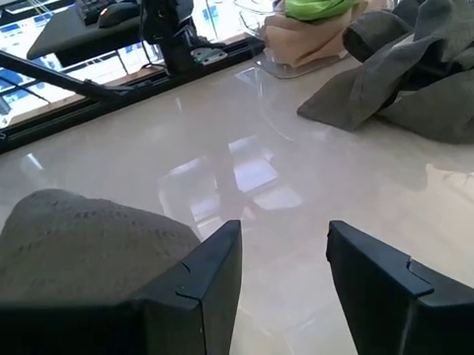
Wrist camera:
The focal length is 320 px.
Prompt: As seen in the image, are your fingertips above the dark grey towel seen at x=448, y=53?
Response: no

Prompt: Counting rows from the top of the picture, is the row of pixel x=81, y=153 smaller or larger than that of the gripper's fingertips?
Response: smaller

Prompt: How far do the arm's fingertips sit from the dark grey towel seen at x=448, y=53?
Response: roughly 304 millimetres

